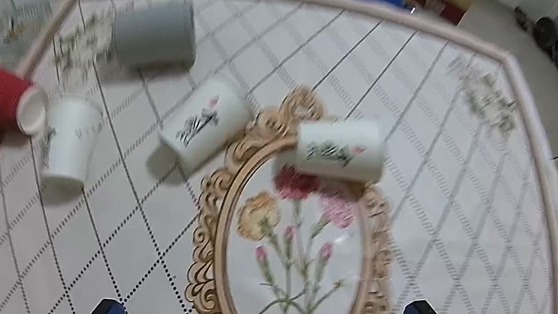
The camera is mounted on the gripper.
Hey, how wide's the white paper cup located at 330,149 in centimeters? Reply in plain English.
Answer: The span of the white paper cup located at 330,149 from edge to edge is 5.9 cm.
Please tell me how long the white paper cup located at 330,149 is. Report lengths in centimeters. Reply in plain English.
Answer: At its longest, the white paper cup located at 330,149 measures roughly 9.0 cm.
